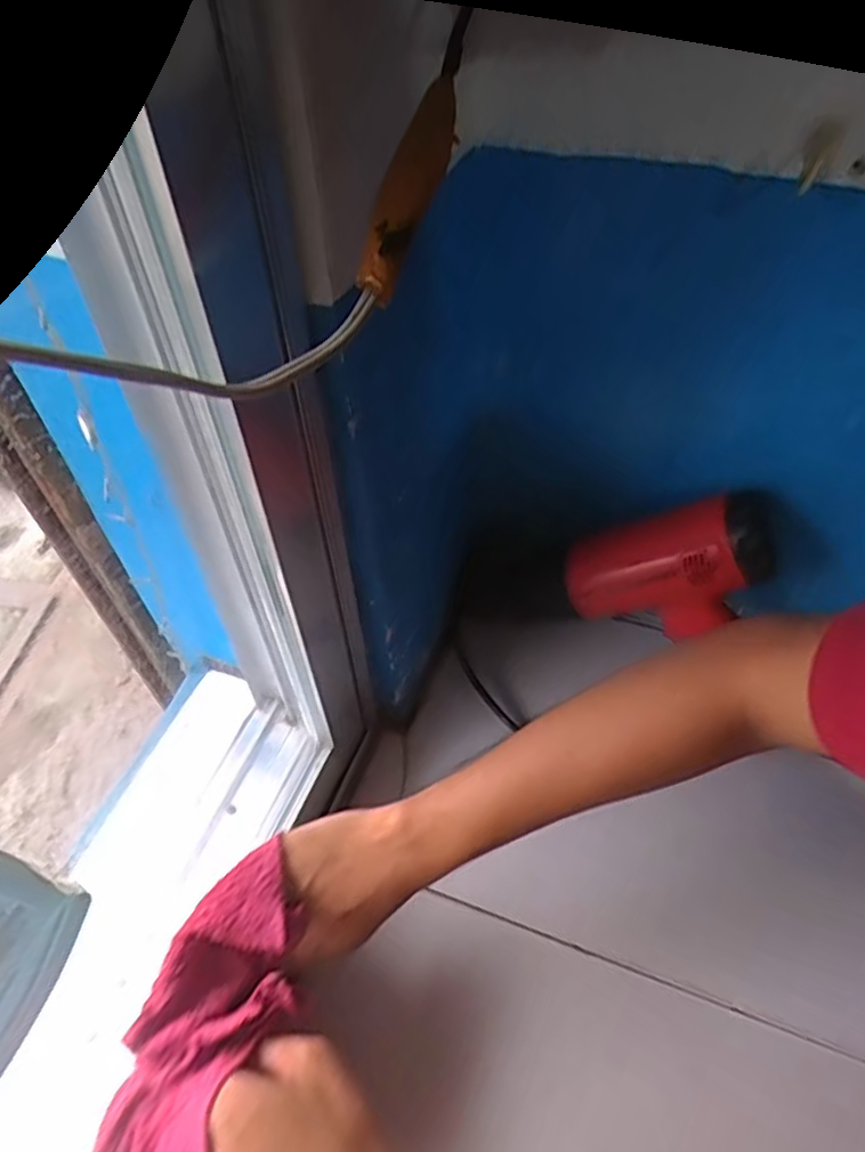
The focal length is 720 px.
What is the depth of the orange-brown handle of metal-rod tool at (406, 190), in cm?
28.3
